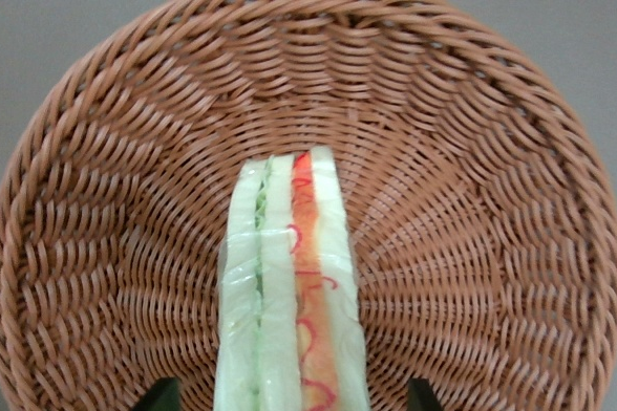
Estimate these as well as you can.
1. Seen from the wrist camera, is moving the sandwich at (294, 336) toward the basket at (492, 210) a move to the right or to the left?
Right
2. Hey, can you tell me whether the sandwich at (294, 336) is closer to the camera or farther from it than the basket at (492, 210)?
Closer
3. in the picture, is the basket at (492, 210) down or up relative to the sandwich at (294, 336)?
Up
